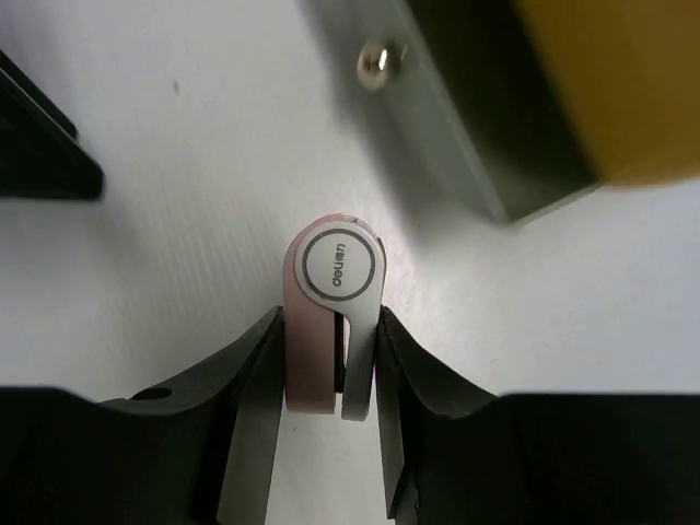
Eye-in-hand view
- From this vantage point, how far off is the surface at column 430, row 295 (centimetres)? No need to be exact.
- 29 centimetres
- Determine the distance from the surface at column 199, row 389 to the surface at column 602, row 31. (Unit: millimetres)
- 175 millimetres
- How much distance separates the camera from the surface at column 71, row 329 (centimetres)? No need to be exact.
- 27 centimetres
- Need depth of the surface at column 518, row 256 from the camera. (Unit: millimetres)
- 302 millimetres
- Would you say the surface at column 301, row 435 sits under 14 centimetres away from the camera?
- No
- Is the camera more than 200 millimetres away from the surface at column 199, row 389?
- No
